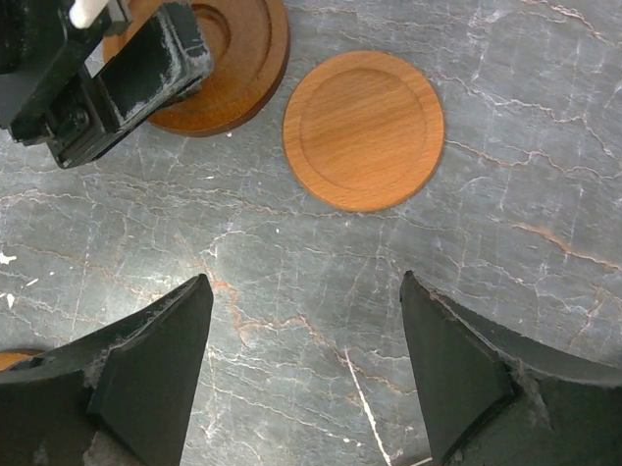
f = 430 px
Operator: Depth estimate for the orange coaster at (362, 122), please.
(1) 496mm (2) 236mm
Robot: 2
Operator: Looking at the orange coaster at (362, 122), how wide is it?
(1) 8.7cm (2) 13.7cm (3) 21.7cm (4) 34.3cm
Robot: 1
